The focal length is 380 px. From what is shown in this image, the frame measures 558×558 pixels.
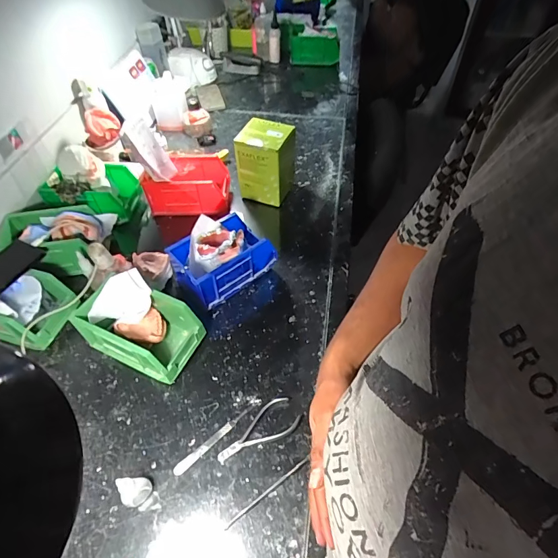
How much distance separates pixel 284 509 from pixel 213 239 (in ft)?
1.38

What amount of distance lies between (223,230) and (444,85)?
6.559 ft

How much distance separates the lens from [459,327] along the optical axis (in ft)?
0.66

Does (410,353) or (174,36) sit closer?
(410,353)

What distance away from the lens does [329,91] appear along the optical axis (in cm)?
111.9

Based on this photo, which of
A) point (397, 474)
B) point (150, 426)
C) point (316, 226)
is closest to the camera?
point (397, 474)

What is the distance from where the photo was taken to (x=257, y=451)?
0.52 m

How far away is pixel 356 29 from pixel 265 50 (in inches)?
17.22

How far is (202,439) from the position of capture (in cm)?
52.9

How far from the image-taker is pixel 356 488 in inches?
10.73

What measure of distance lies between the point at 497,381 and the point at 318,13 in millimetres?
1369

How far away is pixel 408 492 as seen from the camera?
0.22 metres

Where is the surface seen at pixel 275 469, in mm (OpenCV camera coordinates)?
(-4, 254, 503)

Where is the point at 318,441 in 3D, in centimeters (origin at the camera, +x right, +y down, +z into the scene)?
(3.9, 16.0, 37.2)

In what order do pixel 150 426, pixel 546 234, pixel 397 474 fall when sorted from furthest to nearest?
pixel 150 426 → pixel 397 474 → pixel 546 234

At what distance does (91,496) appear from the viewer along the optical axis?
487 millimetres

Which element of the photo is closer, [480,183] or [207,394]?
[480,183]

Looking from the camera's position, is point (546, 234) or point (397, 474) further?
point (397, 474)

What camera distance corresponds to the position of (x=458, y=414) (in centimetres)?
19.5

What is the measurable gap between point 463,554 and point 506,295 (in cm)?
12.7

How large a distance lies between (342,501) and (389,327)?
0.660ft

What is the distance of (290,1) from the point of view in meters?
1.23

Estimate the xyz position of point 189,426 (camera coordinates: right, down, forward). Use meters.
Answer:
(-0.129, 0.211, 0.541)
